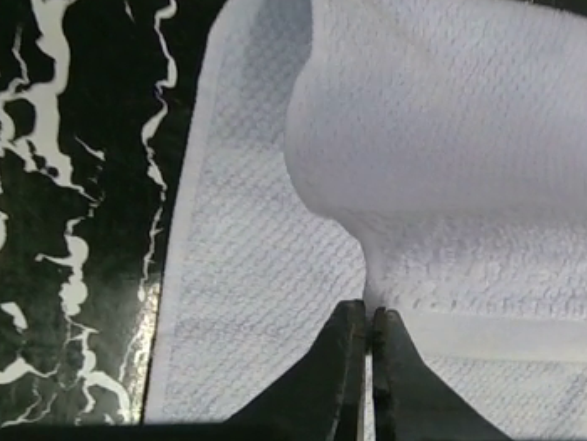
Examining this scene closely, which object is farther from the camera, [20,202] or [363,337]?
[20,202]

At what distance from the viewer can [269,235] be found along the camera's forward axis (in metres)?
0.263

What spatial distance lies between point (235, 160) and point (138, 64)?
4.8cm

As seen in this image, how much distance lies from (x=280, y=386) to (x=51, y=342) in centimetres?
17.2

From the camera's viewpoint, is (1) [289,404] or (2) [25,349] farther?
(2) [25,349]

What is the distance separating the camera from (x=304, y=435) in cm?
7.7

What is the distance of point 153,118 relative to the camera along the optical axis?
0.800ft

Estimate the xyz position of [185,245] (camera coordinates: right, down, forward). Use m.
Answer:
(-0.040, 0.010, 0.254)

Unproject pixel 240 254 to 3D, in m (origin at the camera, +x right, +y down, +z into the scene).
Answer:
(-0.020, 0.013, 0.261)

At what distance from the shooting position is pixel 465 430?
0.077 metres

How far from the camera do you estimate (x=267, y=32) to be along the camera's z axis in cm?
24.9

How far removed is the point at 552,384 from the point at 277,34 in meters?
0.220

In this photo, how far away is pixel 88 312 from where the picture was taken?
0.247 m

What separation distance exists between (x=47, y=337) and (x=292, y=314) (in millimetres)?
91

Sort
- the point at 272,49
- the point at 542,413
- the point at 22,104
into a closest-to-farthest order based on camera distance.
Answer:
the point at 22,104 < the point at 272,49 < the point at 542,413

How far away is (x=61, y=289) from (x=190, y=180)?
5.9 centimetres

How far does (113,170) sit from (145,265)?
3.7 centimetres

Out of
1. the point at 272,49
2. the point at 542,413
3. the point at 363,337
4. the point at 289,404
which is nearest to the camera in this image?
the point at 289,404

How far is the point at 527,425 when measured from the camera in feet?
1.050

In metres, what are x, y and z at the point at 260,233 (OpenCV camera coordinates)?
(-0.012, 0.005, 0.262)

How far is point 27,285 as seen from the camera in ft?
0.785

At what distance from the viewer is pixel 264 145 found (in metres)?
0.257

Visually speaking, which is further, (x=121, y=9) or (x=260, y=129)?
(x=260, y=129)
